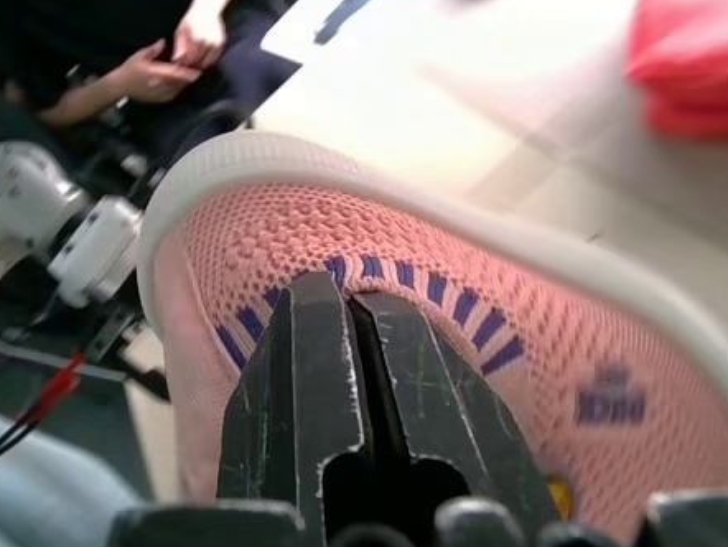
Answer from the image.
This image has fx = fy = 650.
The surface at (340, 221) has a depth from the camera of 11.6 centimetres.
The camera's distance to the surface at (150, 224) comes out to 13.1 centimetres.
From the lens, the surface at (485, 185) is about 43.8 centimetres away.
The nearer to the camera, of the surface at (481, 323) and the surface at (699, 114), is the surface at (481, 323).
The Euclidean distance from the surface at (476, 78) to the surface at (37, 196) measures 32.9 centimetres.
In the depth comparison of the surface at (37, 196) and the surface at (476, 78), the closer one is the surface at (37, 196).
